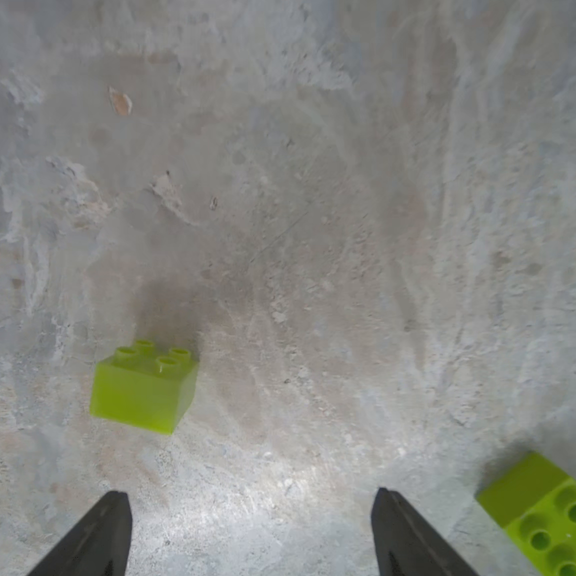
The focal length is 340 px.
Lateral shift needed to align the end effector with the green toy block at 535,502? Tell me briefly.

4.3 inches right, more or less.

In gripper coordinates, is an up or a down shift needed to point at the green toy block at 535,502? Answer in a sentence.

Move the gripper down.

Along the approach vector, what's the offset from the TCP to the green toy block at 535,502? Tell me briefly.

0.9 inches.

